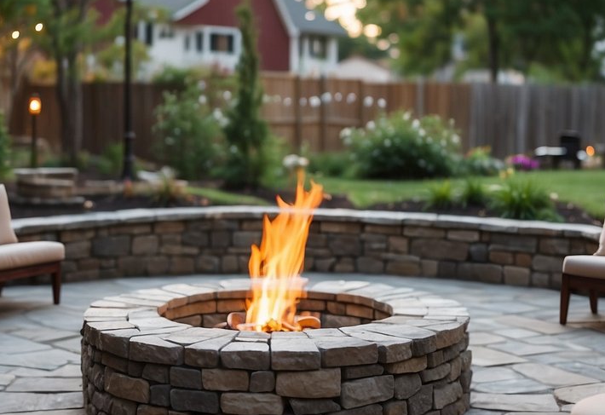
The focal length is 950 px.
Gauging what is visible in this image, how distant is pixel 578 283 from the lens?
24.4 ft

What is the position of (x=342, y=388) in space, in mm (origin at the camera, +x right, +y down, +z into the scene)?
(198, 884, 4644)

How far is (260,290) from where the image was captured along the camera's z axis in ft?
20.2

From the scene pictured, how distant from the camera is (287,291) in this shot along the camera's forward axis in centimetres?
607

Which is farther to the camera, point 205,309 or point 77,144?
point 77,144

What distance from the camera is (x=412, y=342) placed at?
4.84m

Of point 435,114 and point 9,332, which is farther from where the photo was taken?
point 435,114

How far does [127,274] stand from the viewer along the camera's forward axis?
967cm

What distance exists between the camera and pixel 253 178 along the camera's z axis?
12.7 metres

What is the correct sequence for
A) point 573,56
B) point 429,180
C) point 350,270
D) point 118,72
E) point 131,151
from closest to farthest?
1. point 350,270
2. point 131,151
3. point 429,180
4. point 118,72
5. point 573,56

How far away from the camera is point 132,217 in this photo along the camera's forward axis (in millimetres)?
9675

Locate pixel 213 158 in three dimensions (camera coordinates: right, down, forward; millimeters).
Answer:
(-1342, -742, 14414)

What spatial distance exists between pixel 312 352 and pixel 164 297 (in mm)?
1648

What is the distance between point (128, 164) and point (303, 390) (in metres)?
8.10

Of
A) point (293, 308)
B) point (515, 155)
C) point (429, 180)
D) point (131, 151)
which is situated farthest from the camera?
point (515, 155)

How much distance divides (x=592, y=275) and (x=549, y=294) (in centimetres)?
167

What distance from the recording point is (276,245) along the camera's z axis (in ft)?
21.2

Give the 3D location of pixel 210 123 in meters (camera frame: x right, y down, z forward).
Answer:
(-1.40, -1.28, 14.53)

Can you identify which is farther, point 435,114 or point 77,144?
point 435,114

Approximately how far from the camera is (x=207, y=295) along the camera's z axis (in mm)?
6153

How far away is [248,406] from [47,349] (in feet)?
8.29

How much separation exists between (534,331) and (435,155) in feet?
26.6

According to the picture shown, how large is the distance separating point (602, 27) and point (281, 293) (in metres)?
26.1
